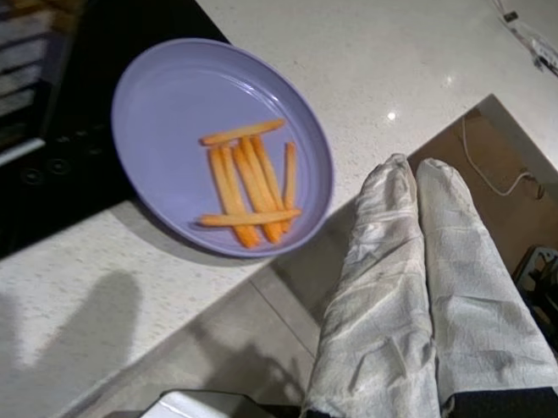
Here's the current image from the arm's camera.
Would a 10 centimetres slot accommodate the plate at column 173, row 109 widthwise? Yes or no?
No
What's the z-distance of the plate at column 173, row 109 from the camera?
17.3 inches
